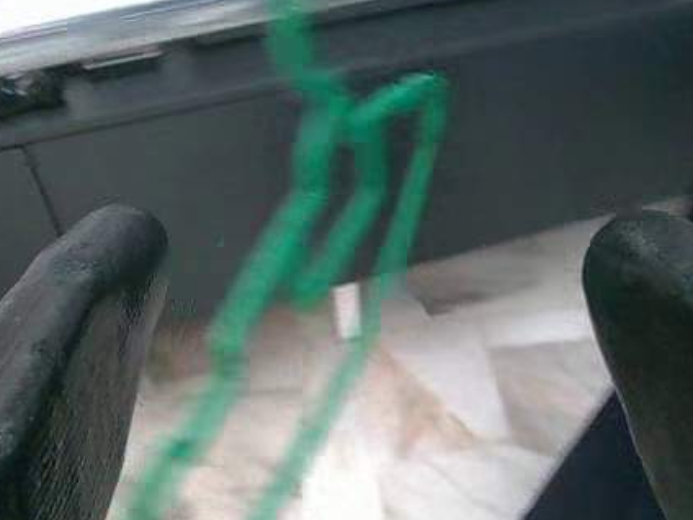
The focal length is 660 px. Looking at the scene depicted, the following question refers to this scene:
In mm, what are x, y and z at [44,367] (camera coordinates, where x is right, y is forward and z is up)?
(-29, 63, -10)

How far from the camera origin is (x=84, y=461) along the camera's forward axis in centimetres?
7.1

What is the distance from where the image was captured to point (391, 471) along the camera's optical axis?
0.97 meters

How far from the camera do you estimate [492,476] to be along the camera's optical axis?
94.3 cm

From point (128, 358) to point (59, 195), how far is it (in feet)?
2.40

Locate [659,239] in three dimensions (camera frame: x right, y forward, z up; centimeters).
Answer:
(4.1, 8.6, 0.3)

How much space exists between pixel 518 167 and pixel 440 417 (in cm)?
39.8

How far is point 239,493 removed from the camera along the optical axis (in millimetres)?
963

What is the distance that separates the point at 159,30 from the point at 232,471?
0.94m

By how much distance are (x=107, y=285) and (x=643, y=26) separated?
91.2cm

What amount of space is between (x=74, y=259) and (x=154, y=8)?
7.8 centimetres

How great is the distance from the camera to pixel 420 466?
0.97 meters

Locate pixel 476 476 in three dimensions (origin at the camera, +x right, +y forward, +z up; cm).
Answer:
(18.3, 94.6, -30.4)

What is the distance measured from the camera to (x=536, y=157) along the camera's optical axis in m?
0.90

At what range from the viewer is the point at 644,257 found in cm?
8.6

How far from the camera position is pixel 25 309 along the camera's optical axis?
0.07m

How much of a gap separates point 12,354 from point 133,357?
2.5 cm

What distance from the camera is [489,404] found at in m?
1.03
